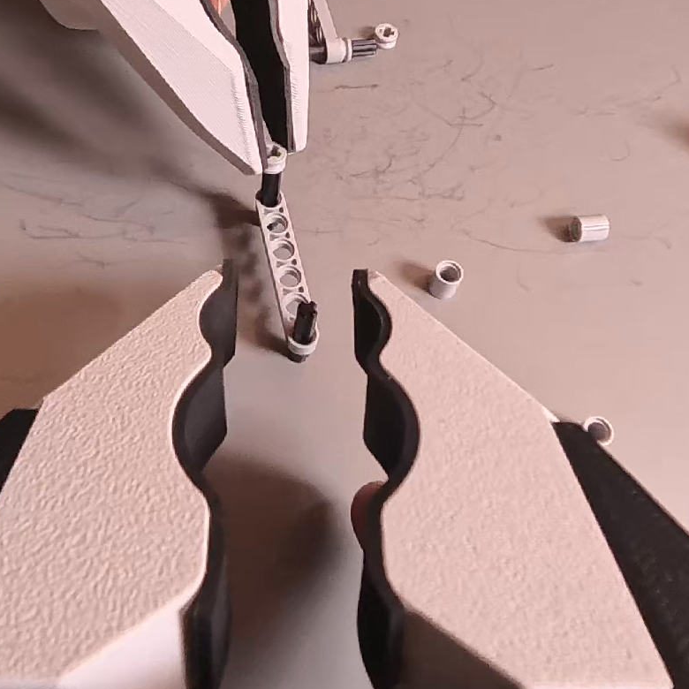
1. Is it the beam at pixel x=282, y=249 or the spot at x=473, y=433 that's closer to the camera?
the spot at x=473, y=433
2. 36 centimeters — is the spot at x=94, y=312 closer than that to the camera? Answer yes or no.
yes
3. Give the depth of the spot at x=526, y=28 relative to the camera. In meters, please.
It's 0.24 meters away.
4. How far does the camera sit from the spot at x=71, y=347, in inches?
Roughly 7 inches from the viewpoint.
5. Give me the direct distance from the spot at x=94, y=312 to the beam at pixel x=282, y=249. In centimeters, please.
Somewhere around 5 centimeters.
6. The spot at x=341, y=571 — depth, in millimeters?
157 millimeters, roughly.
